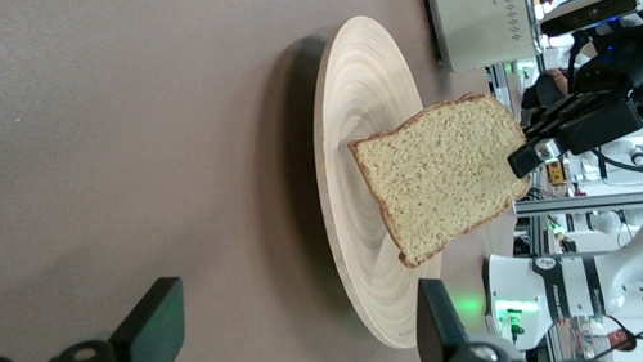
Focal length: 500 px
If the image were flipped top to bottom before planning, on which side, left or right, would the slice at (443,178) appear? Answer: right
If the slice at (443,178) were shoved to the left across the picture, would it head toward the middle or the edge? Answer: the middle
